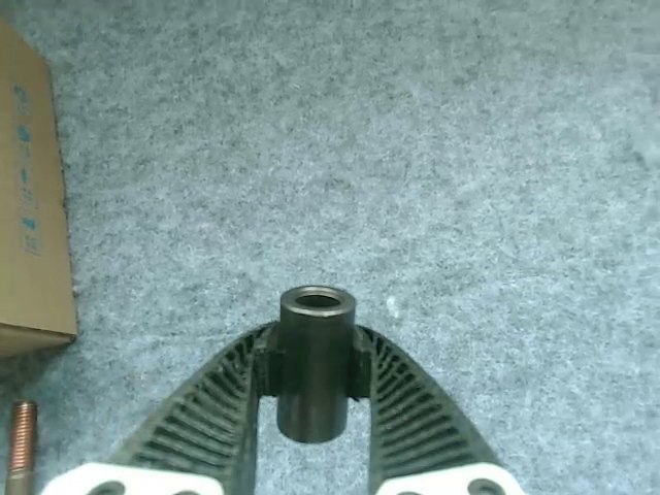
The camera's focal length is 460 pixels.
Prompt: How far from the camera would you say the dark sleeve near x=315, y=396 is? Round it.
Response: Around 0.12 metres.

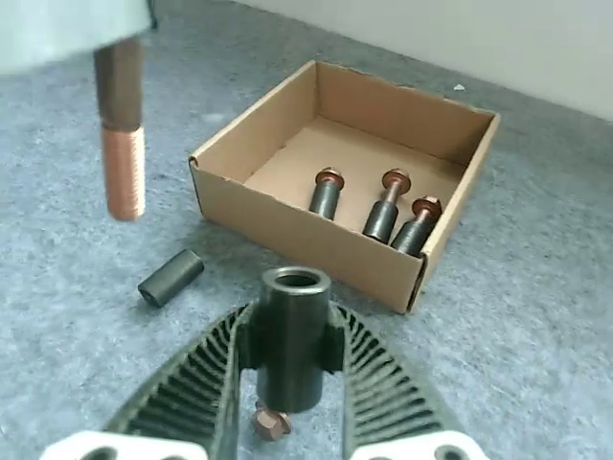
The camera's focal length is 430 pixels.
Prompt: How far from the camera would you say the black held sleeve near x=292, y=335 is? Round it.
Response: Around 0.11 metres.

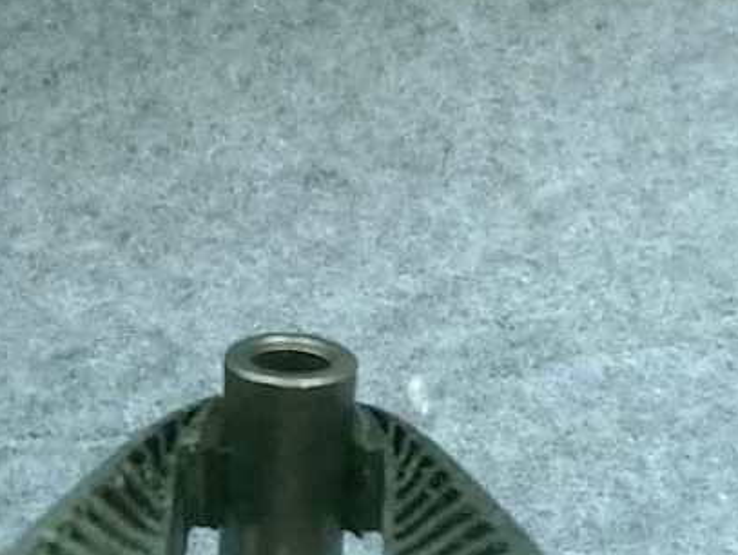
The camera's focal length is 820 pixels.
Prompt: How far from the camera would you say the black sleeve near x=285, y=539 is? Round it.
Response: Around 0.12 metres.

